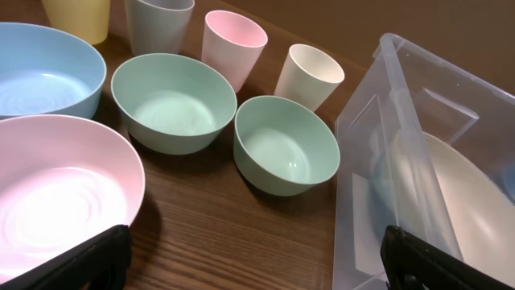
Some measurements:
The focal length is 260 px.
the container at pixel 426,120 L/R of the jaws: Right.
TCP advance needed to reach the blue bowl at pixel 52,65: 206 millimetres.
claw alignment to the blue bowl: Left by 213 millimetres; up by 29 millimetres.
fingertips to the container at pixel 426,120 along approach axis: 285 millimetres.
